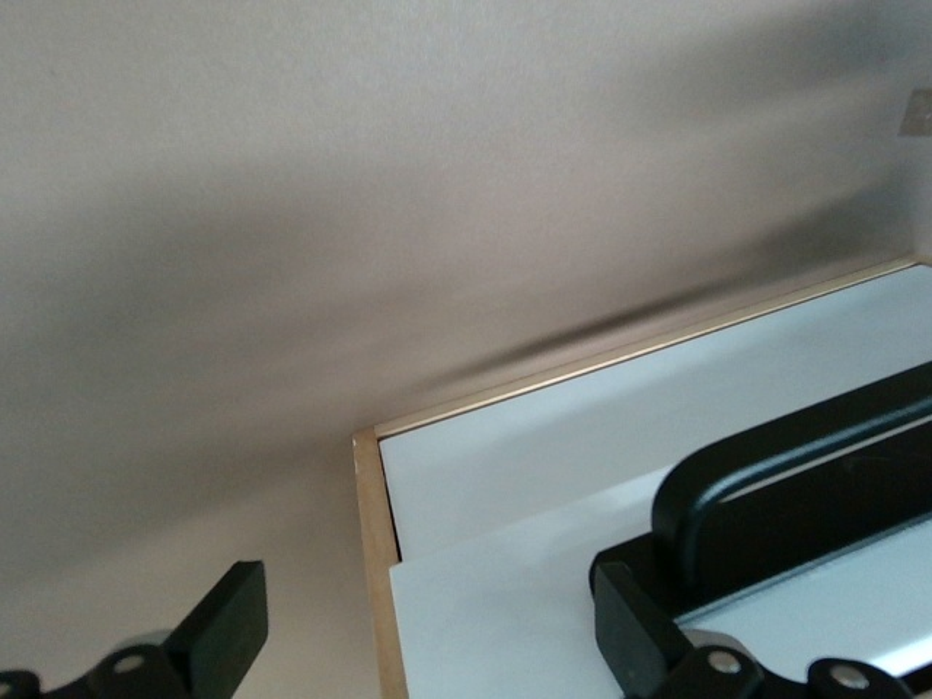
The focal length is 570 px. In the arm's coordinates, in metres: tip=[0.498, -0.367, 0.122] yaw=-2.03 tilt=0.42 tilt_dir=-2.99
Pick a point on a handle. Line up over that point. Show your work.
Handle: at (733, 465)
Going straight down, the gripper lands at: (383, 380)
Offset right in the picture ≈ 0.071 m
Offset up in the picture ≈ 0.041 m, ignoring height (the point only appears below the landing spot because of the viewpoint)
Picture right, in the arm's axes = (cos(yaw), sin(yaw)) = (cos(-2.03), sin(-2.03)) = (-0.443, -0.896)
Picture up, in the arm's axes = (-sin(yaw), cos(yaw)) = (0.896, -0.443)
Move = offset right * picture right + offset up * picture up = 0.071 * (-0.443, -0.896) + 0.041 * (0.896, -0.443) = (0.005, -0.082) m
Target = tip + move = (0.498, -0.367) + (0.005, -0.082) = (0.503, -0.449) m
Length of the move = sqrt(0.005^2 + (-0.082)^2) = 0.082 m
Already lined up (within 0.02 m)? 0.082 >= 0.02, so no
